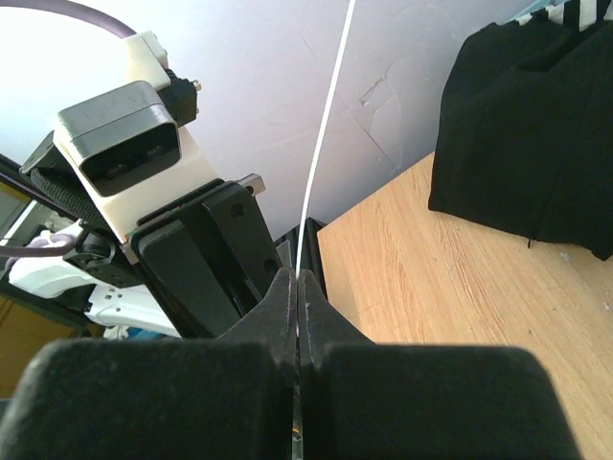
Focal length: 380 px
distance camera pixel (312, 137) 68cm
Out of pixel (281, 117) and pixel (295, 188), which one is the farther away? Pixel (295, 188)
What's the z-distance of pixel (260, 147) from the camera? 69cm
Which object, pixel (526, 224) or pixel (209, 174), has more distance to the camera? Pixel (526, 224)
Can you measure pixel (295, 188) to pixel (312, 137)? 12cm
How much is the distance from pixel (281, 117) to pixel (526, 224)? 42cm
